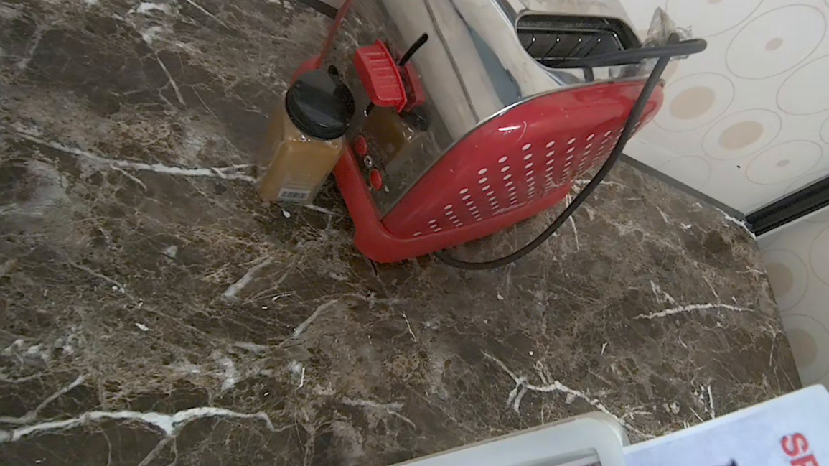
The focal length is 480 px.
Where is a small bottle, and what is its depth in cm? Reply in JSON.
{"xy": [307, 126], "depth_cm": 30.6}
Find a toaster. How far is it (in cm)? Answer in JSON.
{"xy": [475, 15], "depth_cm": 30.0}
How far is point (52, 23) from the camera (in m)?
0.344
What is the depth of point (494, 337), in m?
0.441
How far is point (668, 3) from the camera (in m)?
0.535
